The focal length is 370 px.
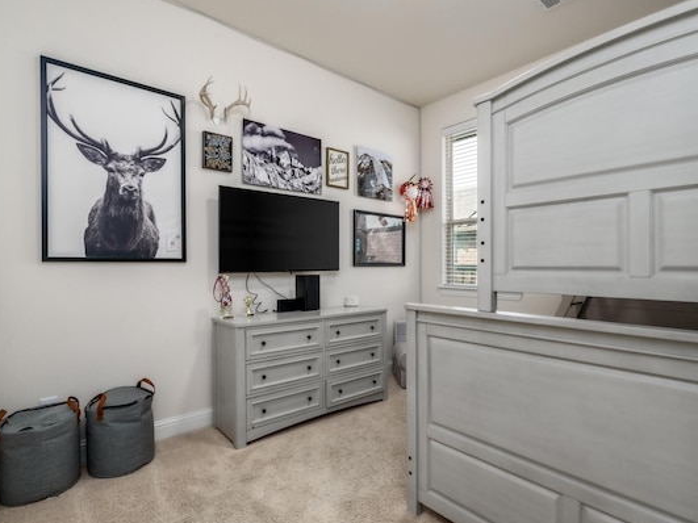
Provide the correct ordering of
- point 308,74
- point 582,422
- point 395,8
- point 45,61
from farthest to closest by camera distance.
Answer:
1. point 308,74
2. point 395,8
3. point 45,61
4. point 582,422

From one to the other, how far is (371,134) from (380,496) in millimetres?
3235

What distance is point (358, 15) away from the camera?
278 centimetres

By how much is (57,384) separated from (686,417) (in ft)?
9.55

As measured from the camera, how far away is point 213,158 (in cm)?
277

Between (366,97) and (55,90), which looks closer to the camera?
(55,90)

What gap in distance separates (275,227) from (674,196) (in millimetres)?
2475

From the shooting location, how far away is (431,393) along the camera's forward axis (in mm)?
1645

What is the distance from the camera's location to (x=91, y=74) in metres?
2.31

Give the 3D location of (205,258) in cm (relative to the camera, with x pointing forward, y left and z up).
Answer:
(274, 105, 2)

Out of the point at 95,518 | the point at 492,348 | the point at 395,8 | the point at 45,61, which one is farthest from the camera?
the point at 395,8

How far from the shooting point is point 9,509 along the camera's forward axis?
5.88 feet

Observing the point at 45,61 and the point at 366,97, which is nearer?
the point at 45,61

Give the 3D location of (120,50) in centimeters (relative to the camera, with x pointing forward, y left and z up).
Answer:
(243, 146, 136)

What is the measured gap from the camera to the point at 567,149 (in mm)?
1232

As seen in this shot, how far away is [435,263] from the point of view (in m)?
4.20

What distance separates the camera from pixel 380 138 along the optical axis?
395 cm

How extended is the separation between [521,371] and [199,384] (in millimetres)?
2247

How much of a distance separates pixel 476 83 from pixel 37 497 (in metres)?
4.59

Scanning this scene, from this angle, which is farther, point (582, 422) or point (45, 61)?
point (45, 61)

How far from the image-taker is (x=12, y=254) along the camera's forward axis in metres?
2.10

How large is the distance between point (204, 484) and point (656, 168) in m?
2.40

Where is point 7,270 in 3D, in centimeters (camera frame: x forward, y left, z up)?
(208, 187, -5)
